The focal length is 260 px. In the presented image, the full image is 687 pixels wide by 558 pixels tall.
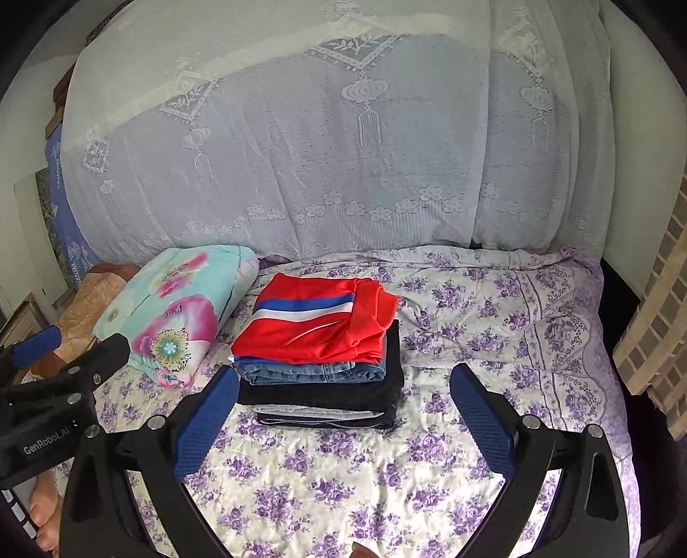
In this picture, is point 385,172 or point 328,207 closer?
point 385,172

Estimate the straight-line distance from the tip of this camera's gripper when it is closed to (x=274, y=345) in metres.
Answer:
0.246

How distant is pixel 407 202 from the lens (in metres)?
0.542

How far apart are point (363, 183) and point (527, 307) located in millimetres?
463

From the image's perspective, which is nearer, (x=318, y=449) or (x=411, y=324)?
(x=318, y=449)

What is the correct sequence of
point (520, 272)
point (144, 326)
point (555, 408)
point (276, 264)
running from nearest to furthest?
point (555, 408)
point (144, 326)
point (520, 272)
point (276, 264)

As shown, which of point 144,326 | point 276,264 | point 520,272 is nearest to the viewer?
point 144,326

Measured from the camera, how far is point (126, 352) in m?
0.108

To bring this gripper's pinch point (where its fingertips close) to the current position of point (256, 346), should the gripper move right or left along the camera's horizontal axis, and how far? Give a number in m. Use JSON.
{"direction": "left", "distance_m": 0.126}

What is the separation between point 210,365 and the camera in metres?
0.536

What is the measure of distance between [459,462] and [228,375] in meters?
0.428

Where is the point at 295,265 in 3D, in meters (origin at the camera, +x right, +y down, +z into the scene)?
(-0.138, -0.075, 0.728)

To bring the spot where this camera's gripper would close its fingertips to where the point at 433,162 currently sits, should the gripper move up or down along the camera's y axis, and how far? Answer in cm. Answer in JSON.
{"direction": "up", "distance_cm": 30.5}

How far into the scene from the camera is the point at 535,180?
1.457 feet

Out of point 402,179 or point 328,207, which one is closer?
point 402,179

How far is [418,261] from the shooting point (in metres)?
0.598

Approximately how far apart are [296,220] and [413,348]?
42.8 cm

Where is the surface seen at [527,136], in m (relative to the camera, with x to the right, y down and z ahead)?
(0.393, -0.337, 0.391)

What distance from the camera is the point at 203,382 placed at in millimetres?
501

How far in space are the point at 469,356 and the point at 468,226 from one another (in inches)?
11.46

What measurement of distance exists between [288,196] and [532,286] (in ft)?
2.094

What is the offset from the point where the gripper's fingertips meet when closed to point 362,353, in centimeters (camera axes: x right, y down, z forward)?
(2.1, 4.3, 21.2)

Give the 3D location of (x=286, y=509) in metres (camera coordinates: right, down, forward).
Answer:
(-0.092, 0.341, 0.306)

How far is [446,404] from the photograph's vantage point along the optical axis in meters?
0.447

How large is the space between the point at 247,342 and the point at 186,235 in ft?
1.900

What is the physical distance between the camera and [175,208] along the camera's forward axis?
26.11 inches

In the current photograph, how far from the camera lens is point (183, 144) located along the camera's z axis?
538 millimetres
